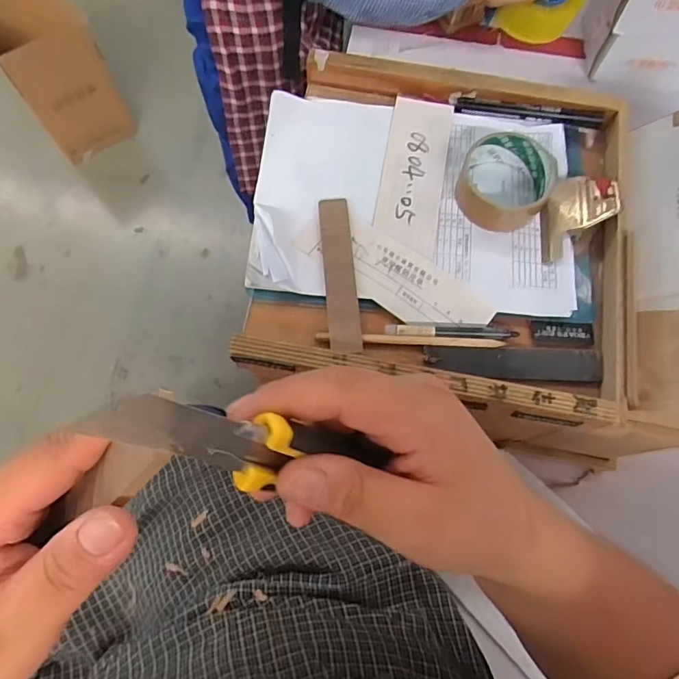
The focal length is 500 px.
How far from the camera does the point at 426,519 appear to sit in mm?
187

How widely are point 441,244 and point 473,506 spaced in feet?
1.035

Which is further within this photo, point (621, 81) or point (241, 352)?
point (621, 81)

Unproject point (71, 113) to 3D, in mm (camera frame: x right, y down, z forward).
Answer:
(-840, -707, 1553)

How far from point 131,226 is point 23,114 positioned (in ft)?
1.796

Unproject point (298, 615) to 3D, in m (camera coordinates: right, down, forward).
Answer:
(-0.033, 0.223, 0.400)

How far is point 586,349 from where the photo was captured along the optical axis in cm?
44.1

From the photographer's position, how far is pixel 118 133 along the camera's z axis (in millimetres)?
1641

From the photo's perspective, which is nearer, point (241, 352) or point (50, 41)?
point (241, 352)

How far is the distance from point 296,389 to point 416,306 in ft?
0.928

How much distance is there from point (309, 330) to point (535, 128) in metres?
0.323

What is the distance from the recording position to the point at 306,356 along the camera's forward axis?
410 millimetres

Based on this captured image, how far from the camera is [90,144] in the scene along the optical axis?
1.623m

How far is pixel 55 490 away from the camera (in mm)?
180

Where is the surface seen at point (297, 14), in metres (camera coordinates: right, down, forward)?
(-0.071, -0.551, 0.841)

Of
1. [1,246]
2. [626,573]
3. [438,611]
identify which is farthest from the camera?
[1,246]

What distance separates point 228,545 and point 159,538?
94 mm

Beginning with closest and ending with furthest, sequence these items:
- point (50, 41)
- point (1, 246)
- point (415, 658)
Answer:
point (415, 658), point (50, 41), point (1, 246)

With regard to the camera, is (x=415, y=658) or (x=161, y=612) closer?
(x=415, y=658)

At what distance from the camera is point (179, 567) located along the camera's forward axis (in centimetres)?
47.5

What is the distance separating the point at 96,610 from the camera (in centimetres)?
50.9

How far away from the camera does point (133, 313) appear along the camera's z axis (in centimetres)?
151.0

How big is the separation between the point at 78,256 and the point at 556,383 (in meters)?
1.550
